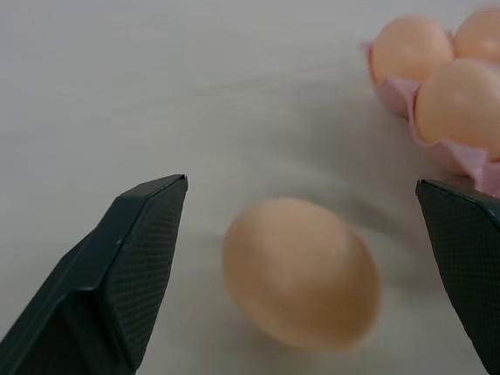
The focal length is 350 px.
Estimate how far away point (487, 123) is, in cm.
12.6
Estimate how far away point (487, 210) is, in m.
0.071
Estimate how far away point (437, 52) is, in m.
0.158
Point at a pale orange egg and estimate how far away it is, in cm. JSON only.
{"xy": [468, 105], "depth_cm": 12.9}
